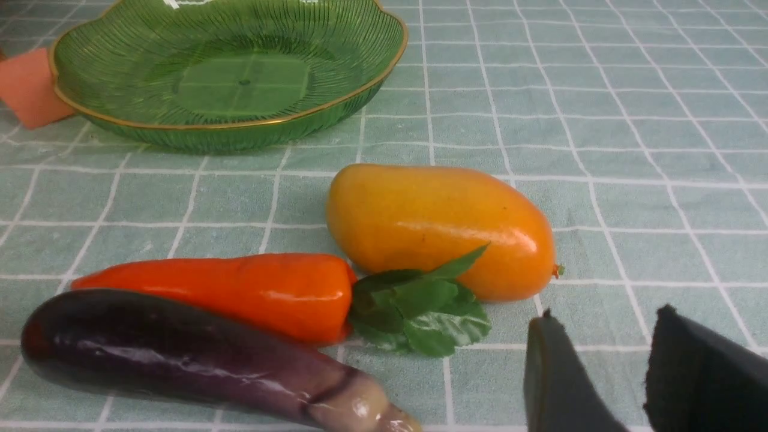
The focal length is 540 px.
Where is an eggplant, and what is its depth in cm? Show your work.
Pixel: (140, 345)
Edge pixels: (22, 327), (379, 386)
Size in the image = √((379 - 22)² + (386 - 327)²) = 362 px
Actual size ≈ 14.4 cm
Depth = focal length × actual size / size in the image = 540 × 14.4 / 362 = 21.5 cm
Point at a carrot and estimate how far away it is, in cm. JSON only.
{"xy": [281, 291], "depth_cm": 23.5}
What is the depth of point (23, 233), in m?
0.304
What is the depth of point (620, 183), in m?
0.352
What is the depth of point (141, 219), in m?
0.314
